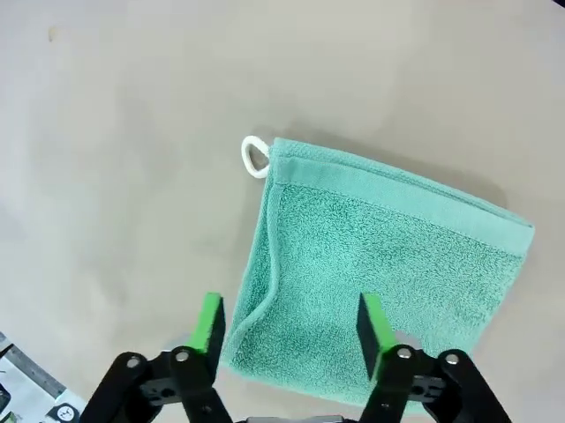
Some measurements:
[request] Tell me the distance from the camera to the point at (191, 300). Roughly is fine. Use a full sentence.
[reply] Looking through the camera, the point at (191, 300) is about 10in away.
[request] For this image, is the point at (33, 215) less than 5in away from the camera? Yes or no?
[reply] no
[request] What's the distance to the point at (398, 14) from the camera position? Roughly is fine. Use a full sentence.
[reply] The z-distance from the camera to the point at (398, 14) is 6in.
[request] Please report the distance between the lens and the point at (71, 401). Roughly is fine. Tell me briefly.
[reply] The point at (71, 401) lies at roughly 18in from the camera.
[request] Distance of the point at (97, 232) from the lens? Roughly is fine. Use a full sentence.
[reply] The distance from the camera to the point at (97, 232) is 10in.
